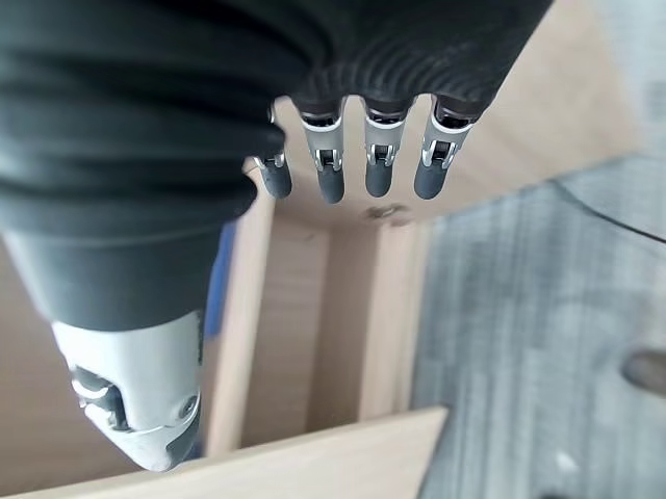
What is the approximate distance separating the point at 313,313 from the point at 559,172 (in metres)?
0.606

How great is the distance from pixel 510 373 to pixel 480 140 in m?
0.436

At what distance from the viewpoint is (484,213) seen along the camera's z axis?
0.709 m

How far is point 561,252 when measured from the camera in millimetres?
590

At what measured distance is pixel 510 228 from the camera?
66.5cm

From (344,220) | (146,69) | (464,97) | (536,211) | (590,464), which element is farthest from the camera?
(344,220)

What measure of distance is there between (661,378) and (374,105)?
639mm

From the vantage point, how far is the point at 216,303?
2.028 feet

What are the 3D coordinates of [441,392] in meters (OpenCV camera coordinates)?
(0.272, 0.280, 0.721)

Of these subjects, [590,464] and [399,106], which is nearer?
[399,106]

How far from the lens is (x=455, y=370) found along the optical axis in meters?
0.705

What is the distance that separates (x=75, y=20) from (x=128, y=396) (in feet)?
0.210

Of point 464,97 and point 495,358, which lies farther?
point 495,358

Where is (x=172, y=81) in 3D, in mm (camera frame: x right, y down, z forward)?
(-21, -27, 47)

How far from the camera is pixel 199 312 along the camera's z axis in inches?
2.88

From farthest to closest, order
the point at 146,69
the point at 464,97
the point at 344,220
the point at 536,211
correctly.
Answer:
the point at 344,220
the point at 536,211
the point at 464,97
the point at 146,69

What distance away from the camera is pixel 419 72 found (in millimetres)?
74

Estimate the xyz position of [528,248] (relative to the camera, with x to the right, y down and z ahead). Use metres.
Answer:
(0.405, -0.032, 0.634)

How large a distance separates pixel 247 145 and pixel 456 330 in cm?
74.4

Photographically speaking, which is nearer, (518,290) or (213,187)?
(213,187)

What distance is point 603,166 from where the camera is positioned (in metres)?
0.559

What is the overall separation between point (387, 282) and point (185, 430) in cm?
73.5

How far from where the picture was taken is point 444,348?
73.1 cm
